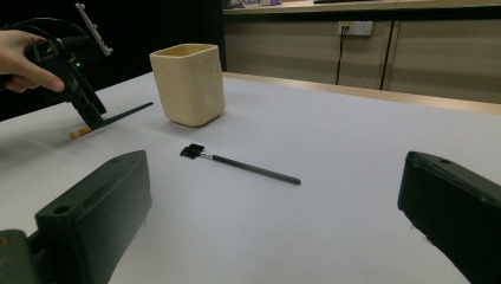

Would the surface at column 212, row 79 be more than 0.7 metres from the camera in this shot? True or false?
False.

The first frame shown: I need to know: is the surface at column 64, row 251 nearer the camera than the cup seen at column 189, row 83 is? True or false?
True.

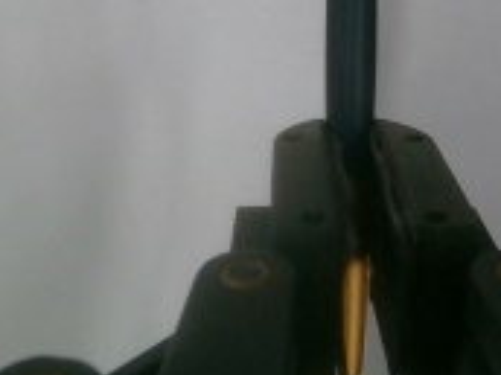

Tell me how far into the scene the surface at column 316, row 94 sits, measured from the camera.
Judging by eye, the surface at column 316, row 94 is 0.179 metres from the camera.

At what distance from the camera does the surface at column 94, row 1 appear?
Seen from the camera, the surface at column 94, row 1 lies at a depth of 0.178 metres.

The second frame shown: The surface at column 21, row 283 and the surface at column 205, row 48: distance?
A string stretched from the surface at column 21, row 283 to the surface at column 205, row 48 would measure 0.081 metres.

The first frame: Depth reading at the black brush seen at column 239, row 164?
The range from the camera to the black brush seen at column 239, row 164 is 0.303 metres.

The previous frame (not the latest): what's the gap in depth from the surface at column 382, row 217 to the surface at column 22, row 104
The distance from the camera to the surface at column 22, row 104 exceeds that to the surface at column 382, row 217 by 0.549 metres.

